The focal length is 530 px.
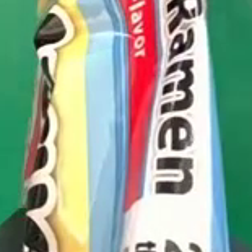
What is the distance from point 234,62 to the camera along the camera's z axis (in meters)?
0.279

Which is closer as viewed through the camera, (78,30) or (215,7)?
(78,30)

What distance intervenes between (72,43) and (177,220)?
35 mm

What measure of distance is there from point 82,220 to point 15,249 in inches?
0.69

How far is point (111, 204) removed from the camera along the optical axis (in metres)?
0.070

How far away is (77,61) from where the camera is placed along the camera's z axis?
8.2cm

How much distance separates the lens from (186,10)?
0.080 meters

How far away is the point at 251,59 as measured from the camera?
276 mm

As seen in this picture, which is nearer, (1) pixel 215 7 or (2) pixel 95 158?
(2) pixel 95 158

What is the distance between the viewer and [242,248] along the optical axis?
0.287ft

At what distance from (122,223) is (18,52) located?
0.955 ft

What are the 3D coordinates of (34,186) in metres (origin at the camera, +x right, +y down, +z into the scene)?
(-0.013, 0.009, 0.075)

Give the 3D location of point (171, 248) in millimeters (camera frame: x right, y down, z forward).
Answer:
(5, 14, 62)

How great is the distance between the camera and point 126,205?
0.068 m

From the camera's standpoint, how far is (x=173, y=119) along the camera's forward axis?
7.1 centimetres
